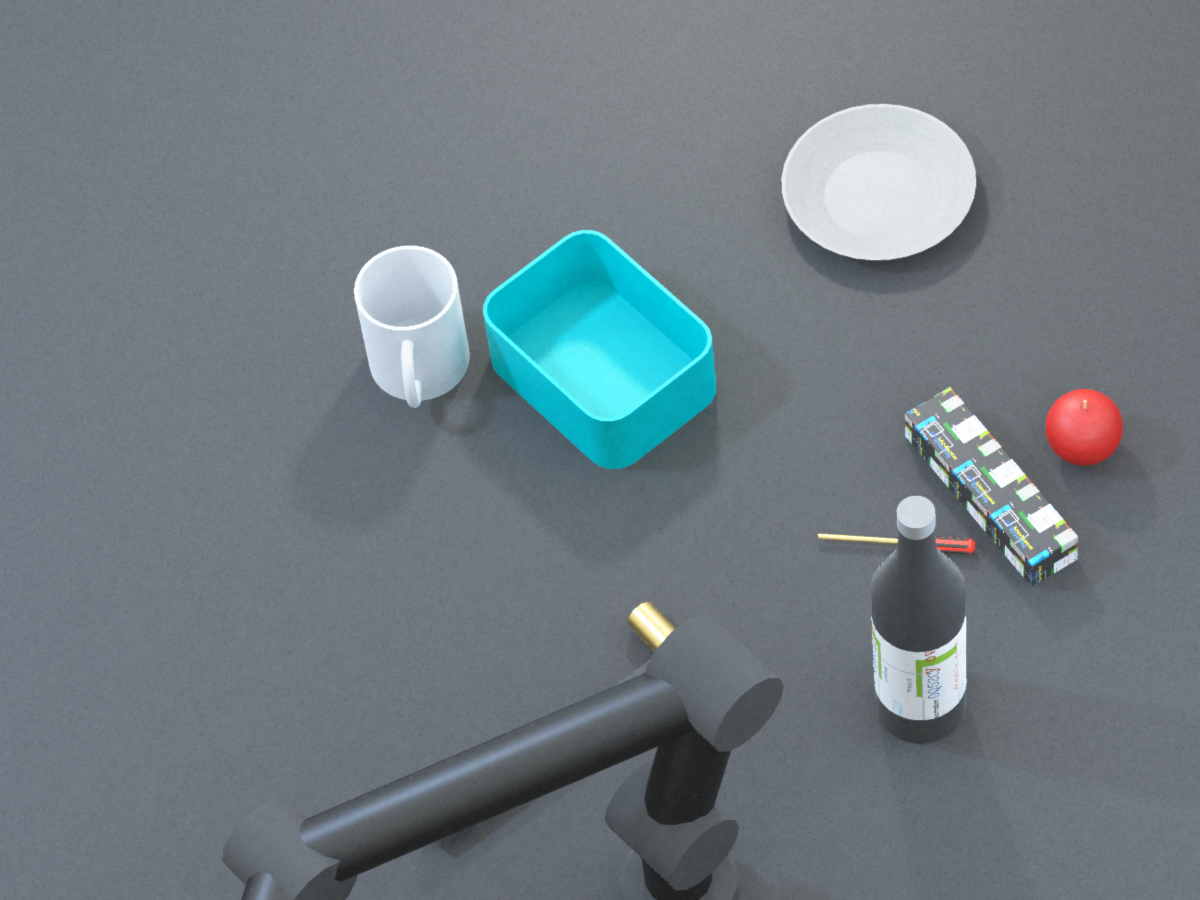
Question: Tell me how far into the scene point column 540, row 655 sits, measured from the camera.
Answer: 3.67 meters

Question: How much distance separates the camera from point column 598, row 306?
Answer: 3.86 meters

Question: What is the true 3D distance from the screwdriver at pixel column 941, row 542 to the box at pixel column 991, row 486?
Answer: 0.06 meters

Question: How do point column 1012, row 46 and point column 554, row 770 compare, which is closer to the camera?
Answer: Point column 554, row 770

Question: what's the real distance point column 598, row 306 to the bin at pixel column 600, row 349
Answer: 0.05 meters

